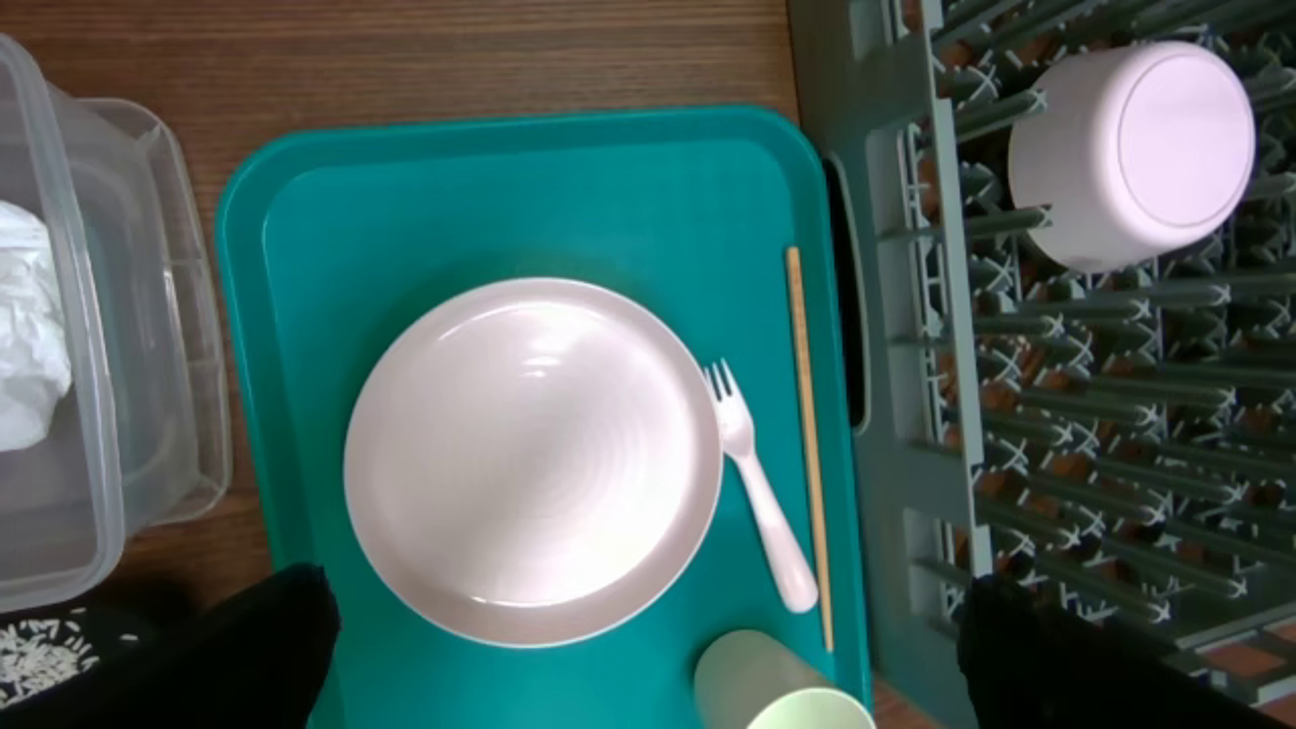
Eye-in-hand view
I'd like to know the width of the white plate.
roughly 0.186 meters

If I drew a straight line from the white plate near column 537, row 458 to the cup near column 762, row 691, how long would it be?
roughly 0.157 meters

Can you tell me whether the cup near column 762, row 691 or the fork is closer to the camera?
the cup

